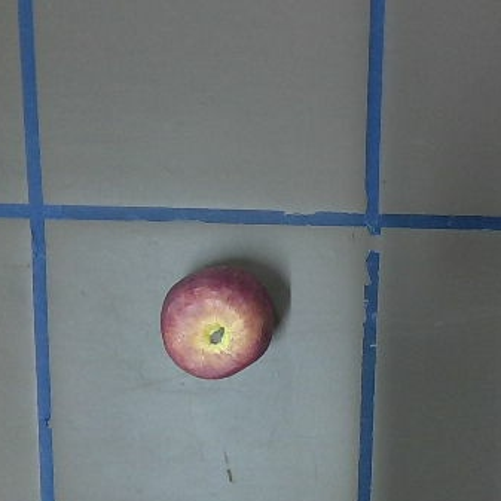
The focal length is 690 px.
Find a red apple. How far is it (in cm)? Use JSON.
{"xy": [217, 317], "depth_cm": 43.9}
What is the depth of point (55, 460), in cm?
52.3
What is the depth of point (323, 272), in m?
0.501
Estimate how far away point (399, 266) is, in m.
0.499
